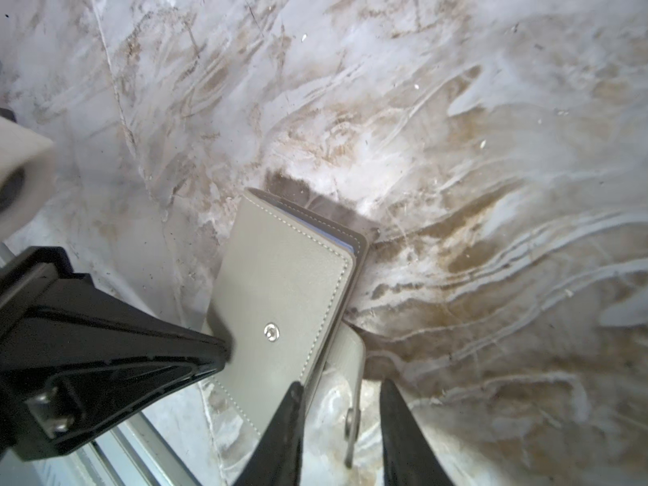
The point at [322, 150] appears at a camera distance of 147 mm.
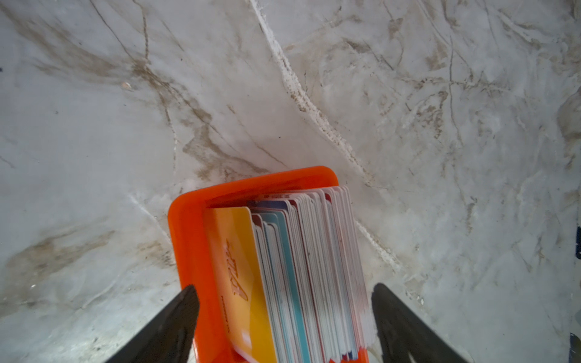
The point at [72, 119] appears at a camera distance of 127 mm.
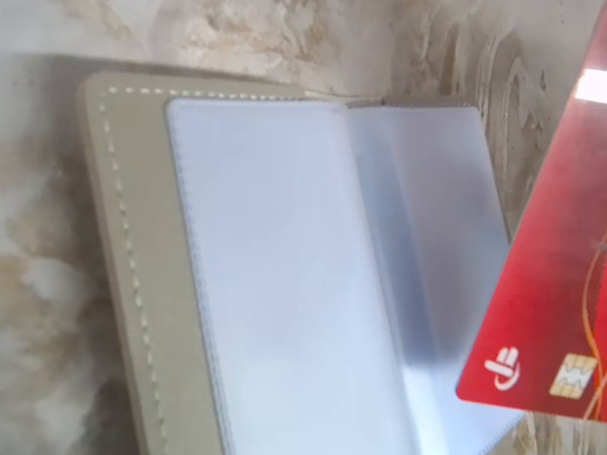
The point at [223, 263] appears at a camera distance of 102 mm.
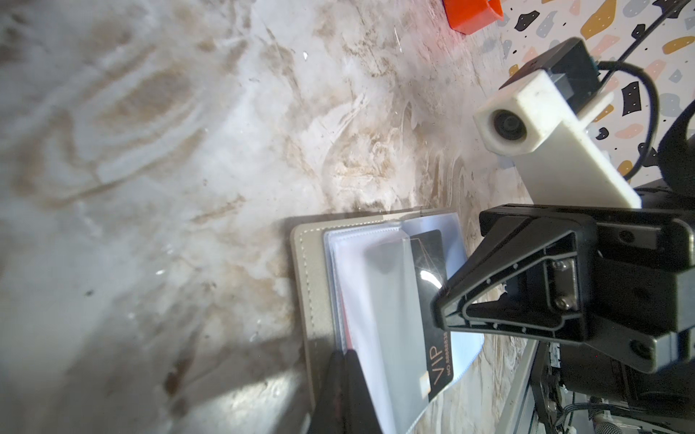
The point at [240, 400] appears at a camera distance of 77 mm.
